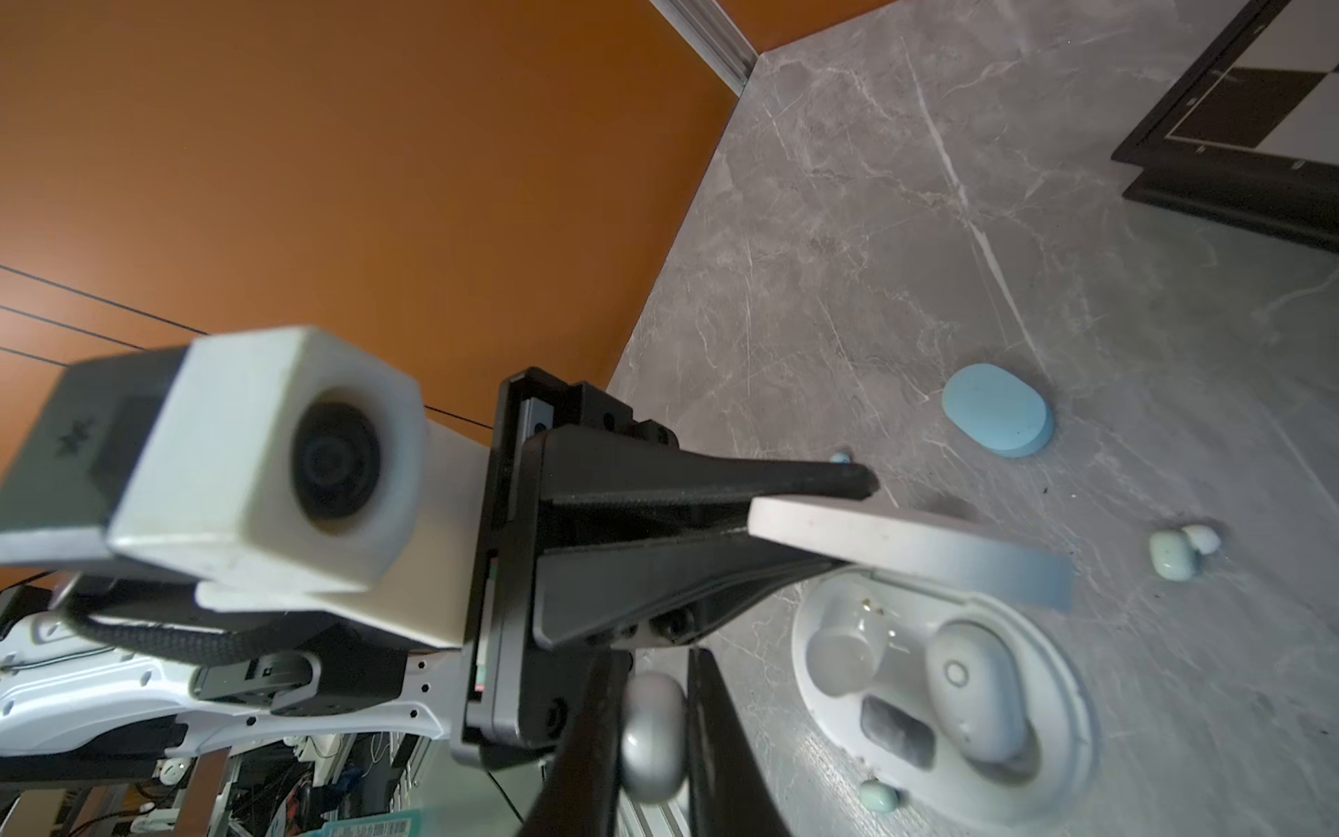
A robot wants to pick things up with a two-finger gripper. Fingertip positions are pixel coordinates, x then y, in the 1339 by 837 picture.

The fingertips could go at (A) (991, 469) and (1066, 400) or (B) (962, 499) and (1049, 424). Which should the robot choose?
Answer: A

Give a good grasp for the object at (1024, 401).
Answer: [[964, 455], [1041, 375]]

